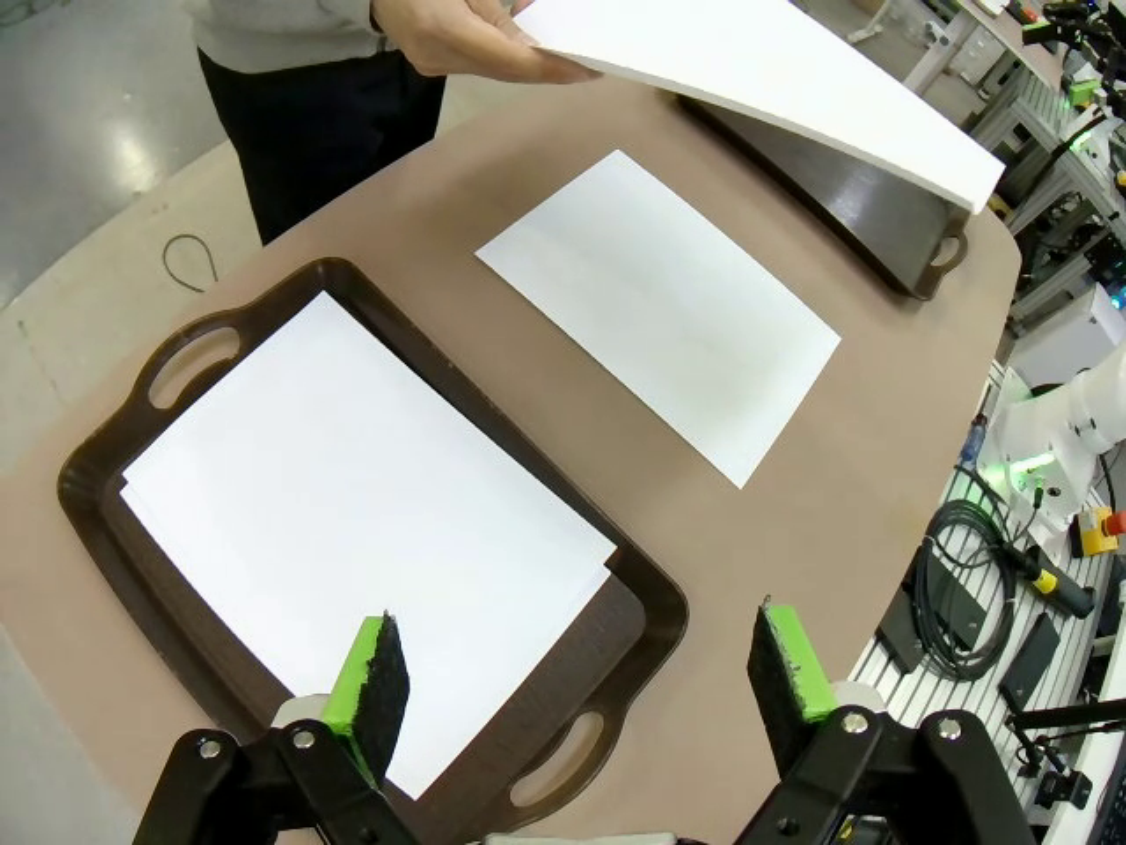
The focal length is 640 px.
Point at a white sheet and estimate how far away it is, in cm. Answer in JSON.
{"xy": [627, 268], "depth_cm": 55.3}
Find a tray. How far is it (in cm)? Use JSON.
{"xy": [620, 641], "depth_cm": 43.2}
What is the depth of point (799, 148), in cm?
68.0
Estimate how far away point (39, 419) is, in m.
1.162
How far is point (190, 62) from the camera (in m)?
1.678
